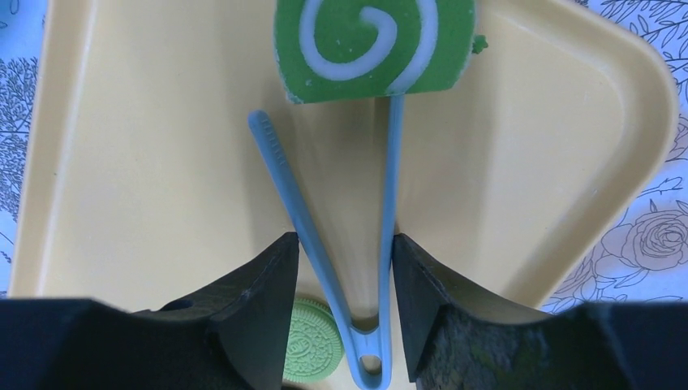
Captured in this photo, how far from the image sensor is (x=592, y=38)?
0.379ft

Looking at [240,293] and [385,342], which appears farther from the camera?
[385,342]

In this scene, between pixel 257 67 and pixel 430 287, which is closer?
pixel 430 287

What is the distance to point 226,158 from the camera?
14.6 cm

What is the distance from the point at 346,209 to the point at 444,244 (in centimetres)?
4.3

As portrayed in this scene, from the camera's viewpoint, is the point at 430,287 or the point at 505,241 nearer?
the point at 430,287

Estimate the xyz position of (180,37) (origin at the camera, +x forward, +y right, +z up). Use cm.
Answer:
(13.3, -6.4, 6.1)

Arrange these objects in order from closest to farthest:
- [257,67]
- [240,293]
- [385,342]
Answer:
1. [240,293]
2. [257,67]
3. [385,342]

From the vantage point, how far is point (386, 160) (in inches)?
5.34

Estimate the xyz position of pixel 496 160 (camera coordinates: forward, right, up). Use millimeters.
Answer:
(131, 56, 14)

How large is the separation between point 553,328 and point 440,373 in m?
0.040

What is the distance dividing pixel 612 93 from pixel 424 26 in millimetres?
78

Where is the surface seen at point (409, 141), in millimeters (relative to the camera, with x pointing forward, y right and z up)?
(133, 24, 22)

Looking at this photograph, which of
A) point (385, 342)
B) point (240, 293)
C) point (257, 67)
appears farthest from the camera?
point (385, 342)

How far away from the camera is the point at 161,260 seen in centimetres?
16.7

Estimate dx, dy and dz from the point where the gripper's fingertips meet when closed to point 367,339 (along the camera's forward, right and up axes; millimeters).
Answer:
(14, 10, -47)

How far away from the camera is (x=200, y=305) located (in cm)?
7.3

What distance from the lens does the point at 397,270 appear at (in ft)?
0.419

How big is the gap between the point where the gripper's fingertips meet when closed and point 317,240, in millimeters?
12

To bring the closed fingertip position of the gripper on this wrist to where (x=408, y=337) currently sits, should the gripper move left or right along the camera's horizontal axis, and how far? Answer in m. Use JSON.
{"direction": "right", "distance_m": 0.020}

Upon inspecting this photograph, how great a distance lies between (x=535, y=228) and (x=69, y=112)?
20.0 cm

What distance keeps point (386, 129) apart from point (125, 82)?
0.353ft

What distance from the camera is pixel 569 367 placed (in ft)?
0.117

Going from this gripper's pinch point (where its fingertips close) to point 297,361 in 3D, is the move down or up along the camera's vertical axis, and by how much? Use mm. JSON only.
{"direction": "down", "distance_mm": 59}

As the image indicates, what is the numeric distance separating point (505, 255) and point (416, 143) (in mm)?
60

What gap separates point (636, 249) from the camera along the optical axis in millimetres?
138

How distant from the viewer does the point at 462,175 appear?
5.30 inches
